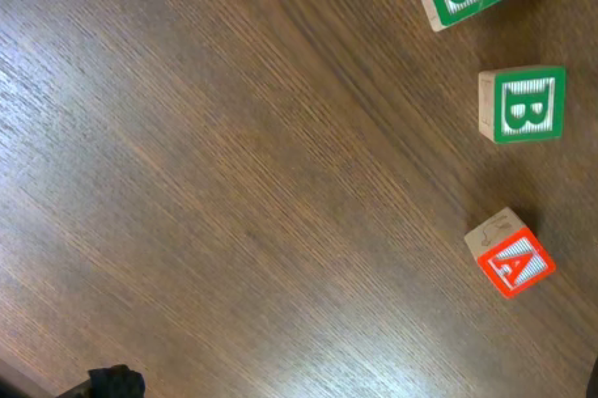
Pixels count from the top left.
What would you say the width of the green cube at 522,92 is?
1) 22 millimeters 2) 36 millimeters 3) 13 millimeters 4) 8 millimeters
2
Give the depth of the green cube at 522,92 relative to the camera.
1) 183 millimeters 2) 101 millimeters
1
